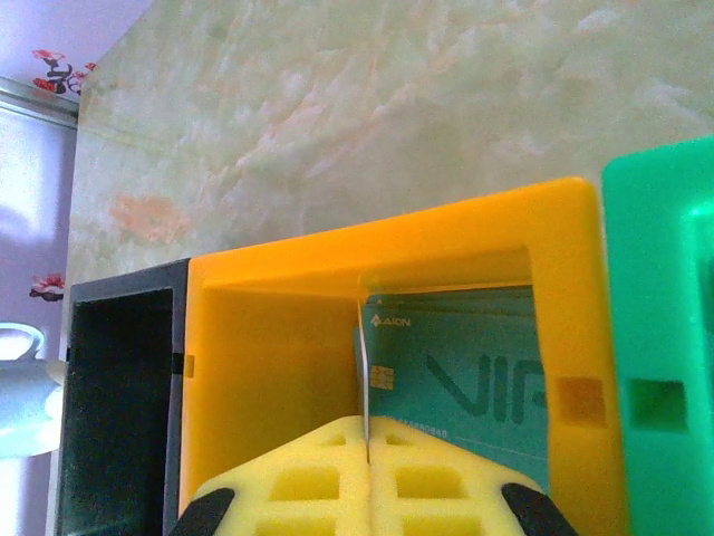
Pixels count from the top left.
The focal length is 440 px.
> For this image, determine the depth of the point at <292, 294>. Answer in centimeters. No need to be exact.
I'd say 15 cm.
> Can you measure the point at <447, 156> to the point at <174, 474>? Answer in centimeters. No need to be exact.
It comes to 15 cm.
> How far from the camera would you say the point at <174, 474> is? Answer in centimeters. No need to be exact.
About 14 cm from the camera.
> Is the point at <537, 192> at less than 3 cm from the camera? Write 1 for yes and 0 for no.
0
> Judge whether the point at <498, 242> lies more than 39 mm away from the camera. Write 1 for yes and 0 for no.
1
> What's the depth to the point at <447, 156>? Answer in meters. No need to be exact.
0.17 m, roughly.
